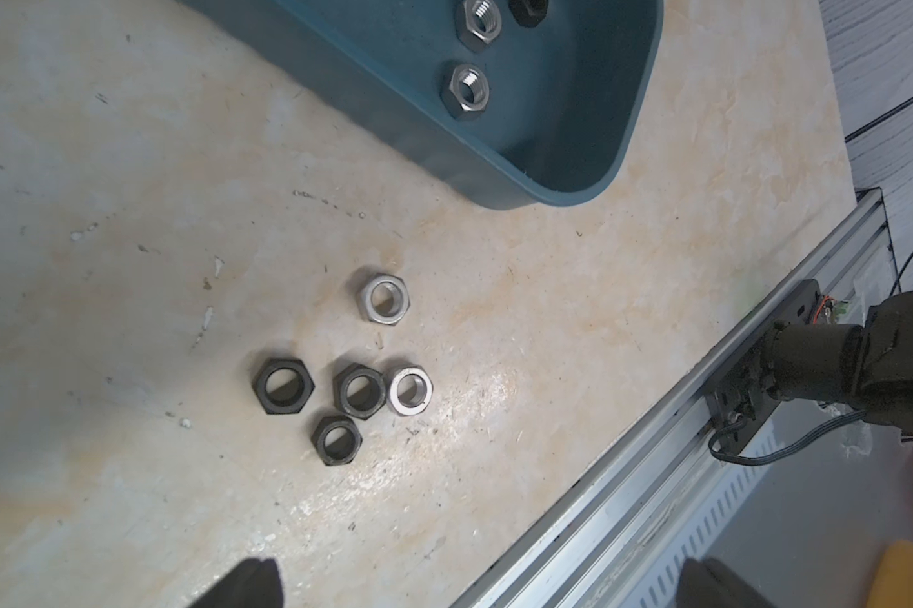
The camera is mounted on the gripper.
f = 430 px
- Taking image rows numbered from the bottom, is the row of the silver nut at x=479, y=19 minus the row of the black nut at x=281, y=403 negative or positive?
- positive
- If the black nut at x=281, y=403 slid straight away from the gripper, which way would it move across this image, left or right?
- left
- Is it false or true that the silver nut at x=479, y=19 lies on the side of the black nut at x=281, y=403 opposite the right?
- false
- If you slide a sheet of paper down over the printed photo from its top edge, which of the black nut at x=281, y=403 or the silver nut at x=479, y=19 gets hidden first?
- the silver nut
